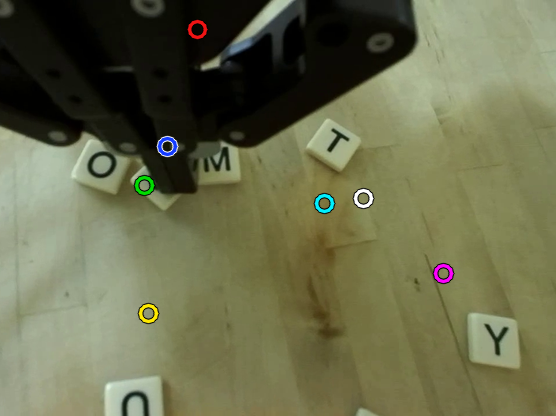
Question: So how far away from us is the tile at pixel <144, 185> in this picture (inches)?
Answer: ~6.6 inches.

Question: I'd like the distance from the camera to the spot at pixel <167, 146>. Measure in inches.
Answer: ~5.0 inches.

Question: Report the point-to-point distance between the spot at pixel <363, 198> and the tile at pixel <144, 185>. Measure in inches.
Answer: ~3.6 inches.

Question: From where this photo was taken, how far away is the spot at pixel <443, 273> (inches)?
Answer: ~7.0 inches.

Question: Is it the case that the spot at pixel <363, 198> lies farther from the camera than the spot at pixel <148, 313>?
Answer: Yes.

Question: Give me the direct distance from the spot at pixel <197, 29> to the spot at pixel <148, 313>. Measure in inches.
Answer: ~4.2 inches.

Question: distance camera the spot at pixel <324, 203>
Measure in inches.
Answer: ~7.1 inches.

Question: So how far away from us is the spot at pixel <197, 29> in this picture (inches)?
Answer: ~3.3 inches.

